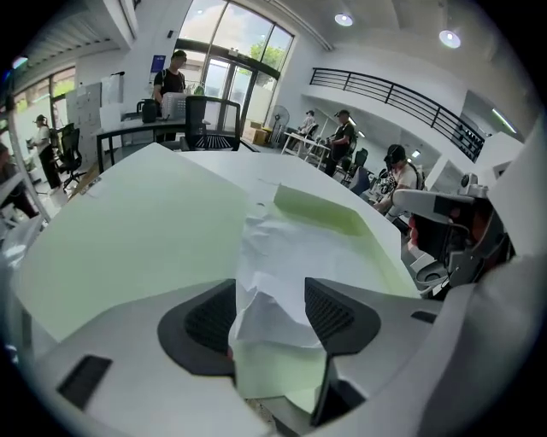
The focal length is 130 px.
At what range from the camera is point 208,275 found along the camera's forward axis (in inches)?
5.84

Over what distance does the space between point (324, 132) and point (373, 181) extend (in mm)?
3681

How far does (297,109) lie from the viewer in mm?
4666

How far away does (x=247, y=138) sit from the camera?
169.70 inches

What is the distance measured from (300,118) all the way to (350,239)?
21.989 ft

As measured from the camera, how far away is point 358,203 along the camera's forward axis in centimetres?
51.8

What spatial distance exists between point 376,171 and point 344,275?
26.425ft

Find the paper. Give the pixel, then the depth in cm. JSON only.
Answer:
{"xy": [291, 247], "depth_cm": 22.6}

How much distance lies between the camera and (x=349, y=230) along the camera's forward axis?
307 mm

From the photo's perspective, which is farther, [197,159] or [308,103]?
[308,103]

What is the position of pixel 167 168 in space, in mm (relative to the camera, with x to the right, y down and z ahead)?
(-190, -86, 189)

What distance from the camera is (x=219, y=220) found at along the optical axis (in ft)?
0.69

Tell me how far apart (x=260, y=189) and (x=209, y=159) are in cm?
22.8

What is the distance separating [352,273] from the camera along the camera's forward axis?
0.705 ft

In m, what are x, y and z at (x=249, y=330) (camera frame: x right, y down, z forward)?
(-0.026, 0.128, 0.116)

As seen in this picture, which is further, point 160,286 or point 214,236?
point 214,236

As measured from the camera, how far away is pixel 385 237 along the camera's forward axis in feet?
1.21

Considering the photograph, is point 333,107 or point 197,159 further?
point 333,107
